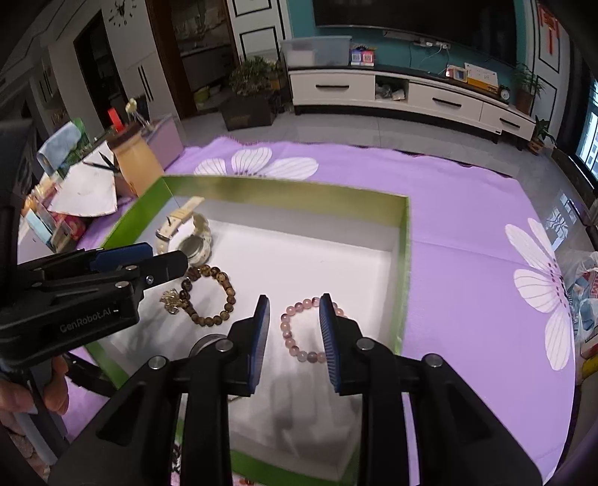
[INFO] the surface at <410, 385> depth (from camera) (m): 0.063
[INFO] the surface at <301, 113> z-depth (m): 1.591
[INFO] camera-to-surface at <391, 140> distance (m): 1.225
[INFO] farther from lens, the surface at <389, 353> or the surface at <204, 173>: surface at <204, 173>
[INFO] measured depth of the surface at <438, 99> (m): 1.130
[INFO] real distance the surface at <438, 99> to the surface at <389, 353> (m): 1.768
[INFO] distance from camera to the surface at <478, 159> (m): 1.067
